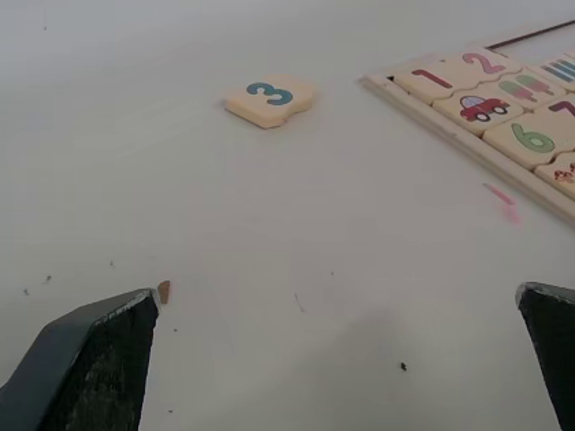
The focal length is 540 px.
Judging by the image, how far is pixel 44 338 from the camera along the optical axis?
7.2 cm

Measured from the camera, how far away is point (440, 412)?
5.22 inches

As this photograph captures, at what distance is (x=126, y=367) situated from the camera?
8.4 centimetres

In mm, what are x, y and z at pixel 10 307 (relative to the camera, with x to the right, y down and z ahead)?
(-75, 25, 144)

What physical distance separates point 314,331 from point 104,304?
7.1cm

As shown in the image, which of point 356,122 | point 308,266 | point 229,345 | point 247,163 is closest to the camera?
point 229,345

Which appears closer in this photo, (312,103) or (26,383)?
(26,383)

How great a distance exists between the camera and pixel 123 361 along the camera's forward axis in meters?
0.08

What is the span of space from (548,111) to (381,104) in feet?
0.26

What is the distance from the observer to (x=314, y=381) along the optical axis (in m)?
0.14

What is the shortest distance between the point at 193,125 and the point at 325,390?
0.408 feet

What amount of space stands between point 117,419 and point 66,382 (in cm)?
1.8

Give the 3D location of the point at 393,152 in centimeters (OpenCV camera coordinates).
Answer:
(4.3, -2.5, 21.8)

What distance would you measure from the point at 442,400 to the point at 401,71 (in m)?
0.17

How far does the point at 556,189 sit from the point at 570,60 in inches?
4.80

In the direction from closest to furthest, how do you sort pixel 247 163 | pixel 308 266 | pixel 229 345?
pixel 229 345, pixel 308 266, pixel 247 163

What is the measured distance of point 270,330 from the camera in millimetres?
147

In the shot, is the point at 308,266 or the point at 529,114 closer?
the point at 308,266

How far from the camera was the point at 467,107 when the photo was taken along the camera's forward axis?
244 mm

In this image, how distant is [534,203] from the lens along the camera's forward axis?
202 millimetres

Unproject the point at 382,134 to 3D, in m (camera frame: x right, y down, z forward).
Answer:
(0.040, -0.033, 0.226)

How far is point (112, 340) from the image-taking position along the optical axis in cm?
8.0

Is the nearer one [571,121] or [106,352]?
[106,352]
